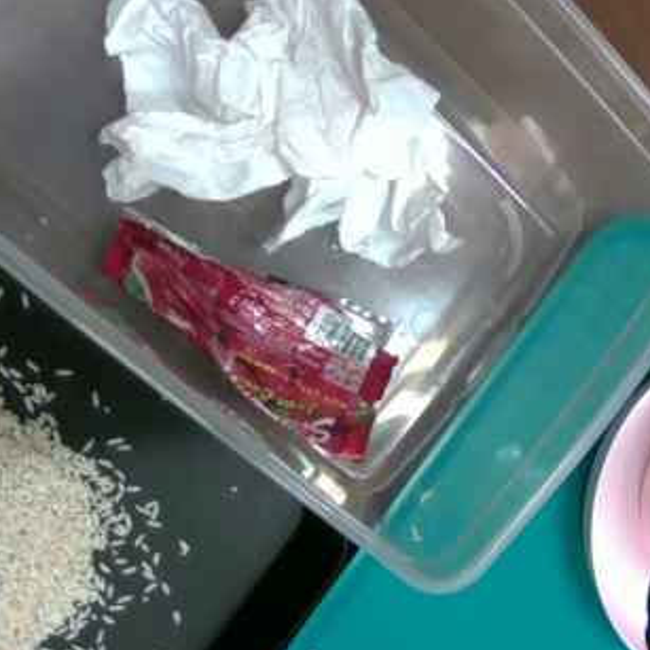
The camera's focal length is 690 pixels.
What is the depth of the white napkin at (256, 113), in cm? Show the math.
Physical span ~ 11.9 cm
Endpoints: (130, 113), (432, 113)
Span in the image = 432 - 130 = 302 px
Distance = focal length * physical span / span in the image = 690 * 11.9 / 302 = 27.2 cm
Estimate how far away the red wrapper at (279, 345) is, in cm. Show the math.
Physical span ~ 12.9 cm
Endpoints: (109, 254), (378, 399)
Span in the image = sqrt((378 - 109)**2 + (399 - 254)**2) = 306 px
Distance = focal length * physical span / span in the image = 690 * 12.9 / 306 = 29.1 cm
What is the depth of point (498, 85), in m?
0.31
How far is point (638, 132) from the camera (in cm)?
25.2
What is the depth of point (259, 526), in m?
0.32
